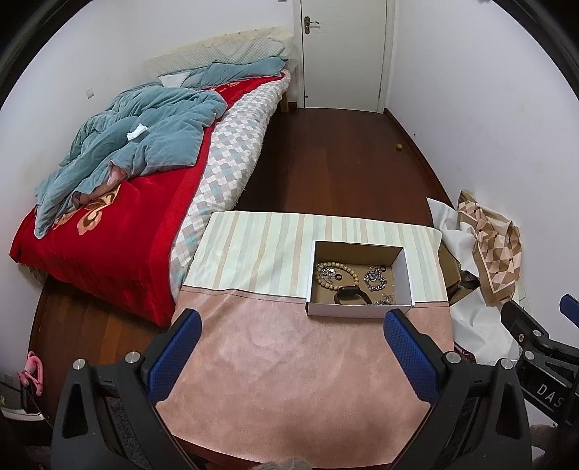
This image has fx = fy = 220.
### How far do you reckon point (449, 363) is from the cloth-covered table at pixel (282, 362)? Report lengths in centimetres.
Approx. 32.4 cm

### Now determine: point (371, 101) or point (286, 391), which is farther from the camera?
Point (371, 101)

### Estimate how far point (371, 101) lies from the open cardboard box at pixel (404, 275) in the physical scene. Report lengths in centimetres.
Approx. 224.3 cm

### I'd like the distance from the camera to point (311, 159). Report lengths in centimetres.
Approx. 139.8 cm

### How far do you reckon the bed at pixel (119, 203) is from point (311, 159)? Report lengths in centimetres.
Approx. 118.3 cm

